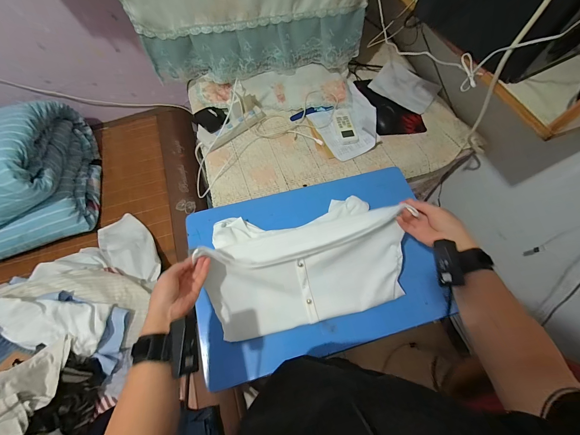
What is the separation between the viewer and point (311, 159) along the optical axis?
2.505 ft

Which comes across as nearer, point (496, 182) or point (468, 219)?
point (496, 182)

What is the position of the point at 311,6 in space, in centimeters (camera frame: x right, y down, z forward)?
(6.0, -57.9, 69.6)

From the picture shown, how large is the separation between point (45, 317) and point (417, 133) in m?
1.17

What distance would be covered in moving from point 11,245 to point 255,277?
948mm

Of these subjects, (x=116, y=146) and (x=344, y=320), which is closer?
(x=344, y=320)

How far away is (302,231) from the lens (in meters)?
0.58

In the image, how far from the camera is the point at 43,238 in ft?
3.04

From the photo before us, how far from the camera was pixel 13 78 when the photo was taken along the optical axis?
3.246 ft

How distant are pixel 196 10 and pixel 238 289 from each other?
0.73 meters

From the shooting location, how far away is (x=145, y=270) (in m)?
0.86

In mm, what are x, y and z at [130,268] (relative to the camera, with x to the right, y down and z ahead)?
(-550, 177, 875)

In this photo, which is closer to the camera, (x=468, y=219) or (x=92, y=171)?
(x=468, y=219)

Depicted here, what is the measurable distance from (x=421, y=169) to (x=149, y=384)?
0.83 metres

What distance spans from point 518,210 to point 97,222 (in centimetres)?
145.7

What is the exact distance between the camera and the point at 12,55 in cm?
93.6

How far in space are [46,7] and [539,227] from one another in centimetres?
168.6

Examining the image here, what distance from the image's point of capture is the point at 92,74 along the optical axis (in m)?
1.06

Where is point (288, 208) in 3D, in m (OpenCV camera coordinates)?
(-0.004, -0.026, 0.709)

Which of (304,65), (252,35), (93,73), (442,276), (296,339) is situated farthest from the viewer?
(93,73)

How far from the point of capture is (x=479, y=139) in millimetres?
756

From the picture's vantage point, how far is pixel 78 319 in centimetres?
66.9

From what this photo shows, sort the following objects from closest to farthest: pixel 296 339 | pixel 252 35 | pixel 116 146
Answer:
pixel 296 339 < pixel 252 35 < pixel 116 146
